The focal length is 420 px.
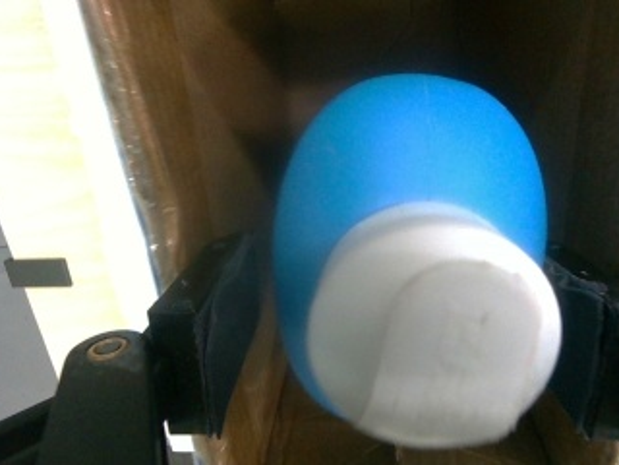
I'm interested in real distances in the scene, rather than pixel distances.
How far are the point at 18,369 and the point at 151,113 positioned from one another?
4.054 feet

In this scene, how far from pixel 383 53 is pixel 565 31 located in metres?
0.129

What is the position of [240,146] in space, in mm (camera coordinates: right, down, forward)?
(-21, -26, 129)

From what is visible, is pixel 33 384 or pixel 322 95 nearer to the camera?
pixel 322 95

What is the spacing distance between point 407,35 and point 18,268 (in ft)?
0.944

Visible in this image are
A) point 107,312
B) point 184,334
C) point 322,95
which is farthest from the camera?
point 107,312

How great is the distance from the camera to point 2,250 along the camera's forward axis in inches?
12.13

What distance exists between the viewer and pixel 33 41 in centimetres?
24.1

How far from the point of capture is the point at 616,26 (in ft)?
0.255

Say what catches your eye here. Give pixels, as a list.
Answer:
- white cap (422, 291)

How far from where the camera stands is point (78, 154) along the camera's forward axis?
0.854 ft

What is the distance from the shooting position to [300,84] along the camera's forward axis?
0.226 metres

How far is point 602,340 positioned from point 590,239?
0.79 inches

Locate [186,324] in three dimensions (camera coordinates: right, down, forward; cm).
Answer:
(-1.9, 1.4, 6.7)

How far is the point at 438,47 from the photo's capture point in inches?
8.33

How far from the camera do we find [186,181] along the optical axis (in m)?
0.094

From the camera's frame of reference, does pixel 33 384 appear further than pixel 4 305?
Yes

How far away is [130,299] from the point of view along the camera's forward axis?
28.7 cm
